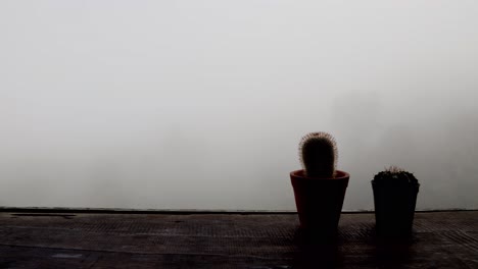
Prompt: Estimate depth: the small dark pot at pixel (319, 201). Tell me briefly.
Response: Roughly 73.1 centimetres from the viewpoint.

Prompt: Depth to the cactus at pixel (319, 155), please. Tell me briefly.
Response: Around 73.1 centimetres.

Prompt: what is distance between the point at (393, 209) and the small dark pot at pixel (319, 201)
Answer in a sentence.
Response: That's roughly 8.9 centimetres.

